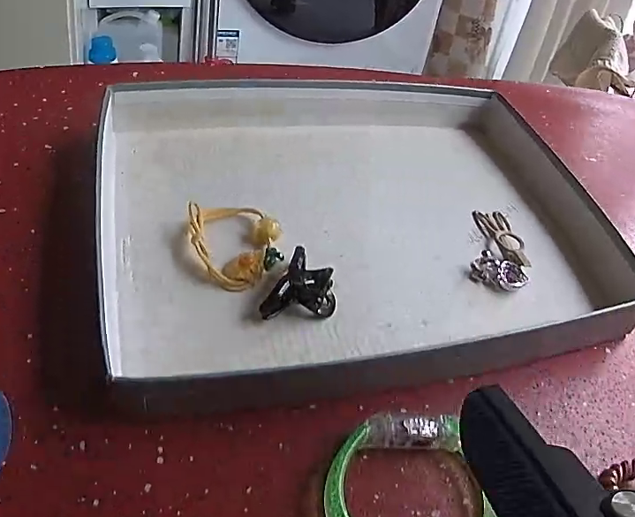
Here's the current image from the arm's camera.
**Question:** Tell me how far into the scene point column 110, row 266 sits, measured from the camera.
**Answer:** 23.5 cm.

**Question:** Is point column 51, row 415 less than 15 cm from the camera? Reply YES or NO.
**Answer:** NO.

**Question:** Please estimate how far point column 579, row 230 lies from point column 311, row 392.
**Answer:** 21.9 cm.

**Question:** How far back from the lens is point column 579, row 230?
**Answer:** 32.8 cm.

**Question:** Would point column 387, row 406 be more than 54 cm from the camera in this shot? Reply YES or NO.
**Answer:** NO.

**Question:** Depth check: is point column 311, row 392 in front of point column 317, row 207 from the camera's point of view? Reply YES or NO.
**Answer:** YES.

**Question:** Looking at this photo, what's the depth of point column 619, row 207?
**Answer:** 38.8 cm.

